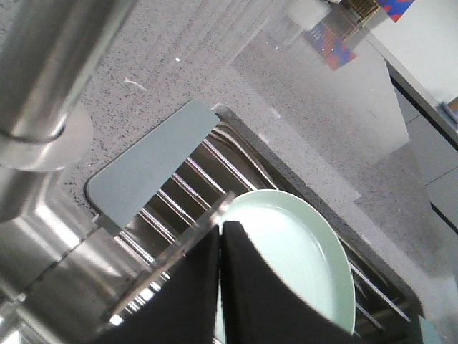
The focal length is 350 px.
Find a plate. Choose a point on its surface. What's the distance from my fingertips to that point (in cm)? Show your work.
Where the fingertips would meet: pixel (220, 244), depth ~ 12.0 cm
Plate: pixel (296, 241), depth ~ 38.7 cm
Ahead = object depth - fingertip depth = 38.7 - 12.0 = 26.7 cm
Right of the fingertips ~ 8.5 cm
Down from the fingertips ~ 6.3 cm
Straight-line distance = sqrt(ahead**2 + right**2 + down**2) = sqrt(26.7**2 + 8.5**2 + 6.3**2) = 28.7 cm
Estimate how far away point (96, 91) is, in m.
0.30
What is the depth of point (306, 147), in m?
0.51
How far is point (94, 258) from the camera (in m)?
0.13
